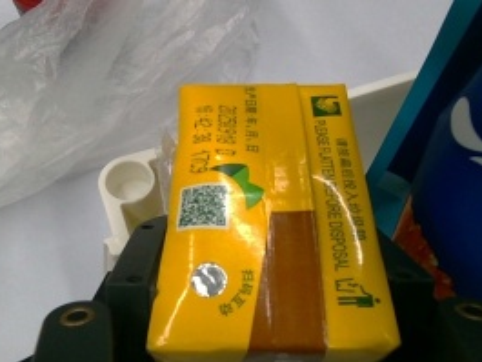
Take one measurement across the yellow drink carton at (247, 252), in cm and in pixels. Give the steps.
Physical span ≈ 3.8 cm
Edges: (164, 252), (379, 252)
Span in pixels = 379 - 164 = 215 px
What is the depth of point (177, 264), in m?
0.070
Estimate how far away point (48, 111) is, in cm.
18.4
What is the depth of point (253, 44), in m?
0.267
